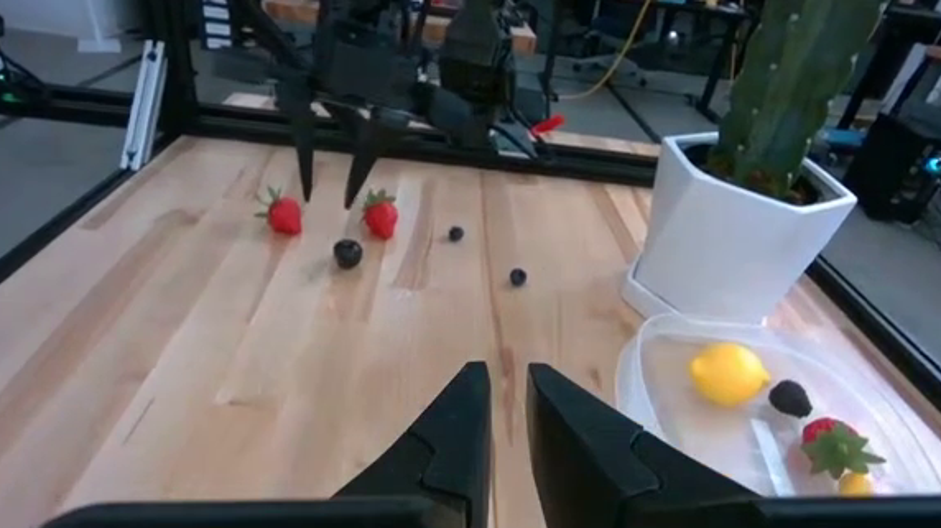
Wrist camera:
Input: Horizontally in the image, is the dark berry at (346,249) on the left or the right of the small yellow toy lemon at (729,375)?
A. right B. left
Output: B
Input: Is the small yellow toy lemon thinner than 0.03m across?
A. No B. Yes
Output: A
